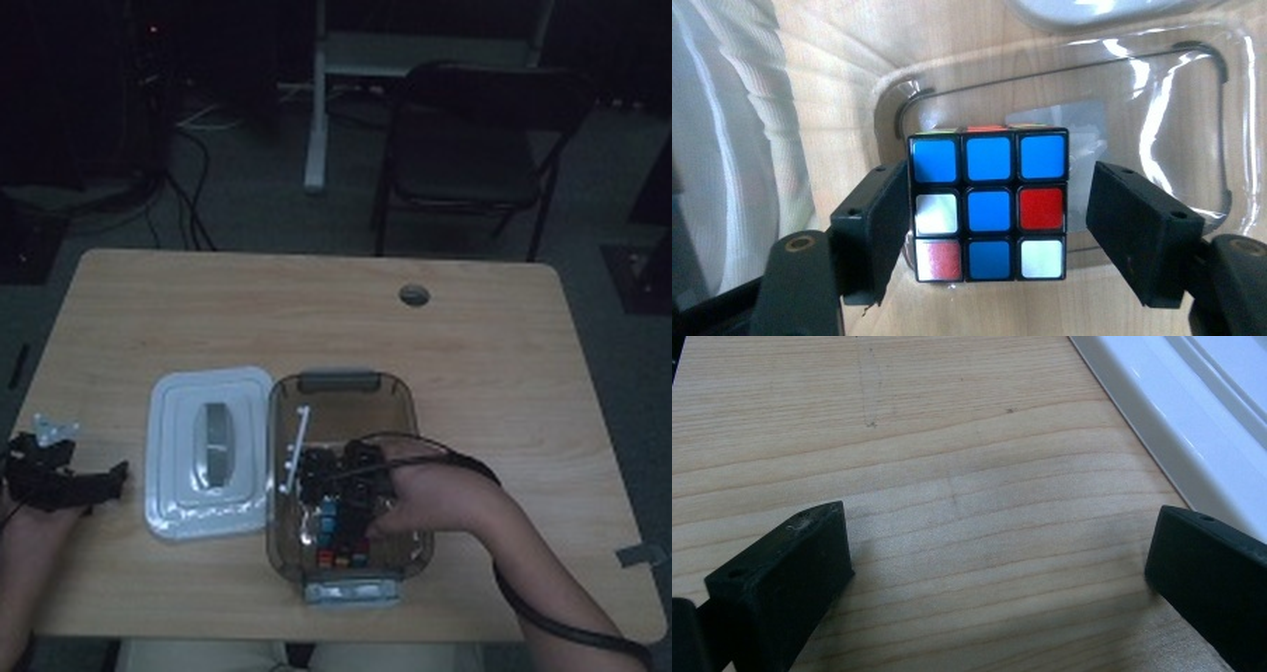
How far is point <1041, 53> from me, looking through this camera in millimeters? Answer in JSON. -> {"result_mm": 156}
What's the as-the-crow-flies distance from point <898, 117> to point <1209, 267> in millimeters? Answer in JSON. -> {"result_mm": 143}
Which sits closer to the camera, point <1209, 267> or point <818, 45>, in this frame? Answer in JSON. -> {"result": "point <1209, 267>"}
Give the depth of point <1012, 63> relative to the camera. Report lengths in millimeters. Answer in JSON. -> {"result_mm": 157}
